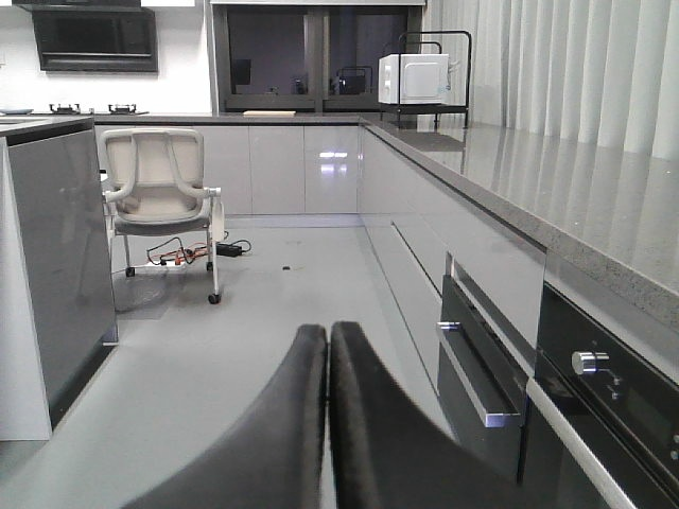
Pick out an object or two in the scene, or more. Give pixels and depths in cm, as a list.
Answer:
- pale chair [159, 186]: 242.6 cm

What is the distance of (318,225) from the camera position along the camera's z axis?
3977 mm

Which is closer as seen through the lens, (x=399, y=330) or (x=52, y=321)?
(x=52, y=321)

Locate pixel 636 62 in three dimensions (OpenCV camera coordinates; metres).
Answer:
(0.952, -0.519, 1.626)

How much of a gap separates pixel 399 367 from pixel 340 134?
2194mm

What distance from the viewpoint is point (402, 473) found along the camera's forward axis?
6.4 cm

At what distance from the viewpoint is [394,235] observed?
2.40 metres

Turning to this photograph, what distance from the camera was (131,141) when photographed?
2.30 meters

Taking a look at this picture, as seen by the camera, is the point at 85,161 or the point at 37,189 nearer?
the point at 37,189

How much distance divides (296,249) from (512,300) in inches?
97.77

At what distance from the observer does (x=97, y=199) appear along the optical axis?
203.1 centimetres

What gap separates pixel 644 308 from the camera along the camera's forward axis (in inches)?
22.90

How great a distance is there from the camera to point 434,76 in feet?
8.86

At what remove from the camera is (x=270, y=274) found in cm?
295.3

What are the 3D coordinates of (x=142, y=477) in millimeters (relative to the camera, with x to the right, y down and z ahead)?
(-486, 655, 1398)

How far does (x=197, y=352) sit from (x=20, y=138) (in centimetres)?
101.4

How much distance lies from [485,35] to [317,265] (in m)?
1.64

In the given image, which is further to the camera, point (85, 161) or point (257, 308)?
point (257, 308)
